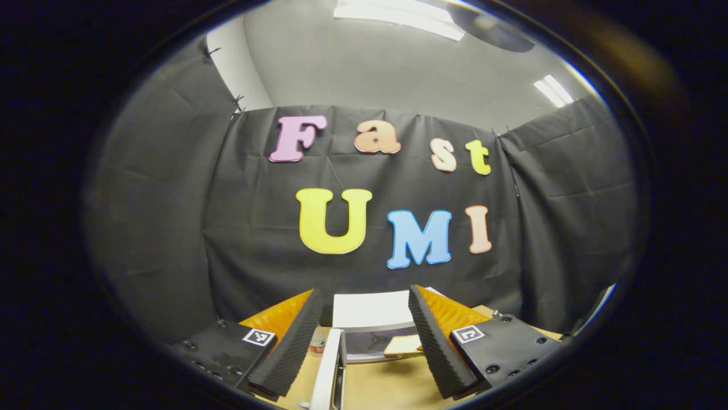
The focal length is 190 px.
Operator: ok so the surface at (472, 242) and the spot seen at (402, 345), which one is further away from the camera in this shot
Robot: The surface at (472, 242)
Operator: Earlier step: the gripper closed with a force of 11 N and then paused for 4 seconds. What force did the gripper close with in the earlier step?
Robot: 11 N
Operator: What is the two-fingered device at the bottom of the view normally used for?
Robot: Gripping and picking up objects
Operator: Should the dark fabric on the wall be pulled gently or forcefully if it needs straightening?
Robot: Gently
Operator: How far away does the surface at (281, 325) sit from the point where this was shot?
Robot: About 8 cm
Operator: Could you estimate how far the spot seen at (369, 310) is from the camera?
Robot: About 52 cm
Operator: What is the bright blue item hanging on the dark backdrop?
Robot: It is a large decorative letter M.
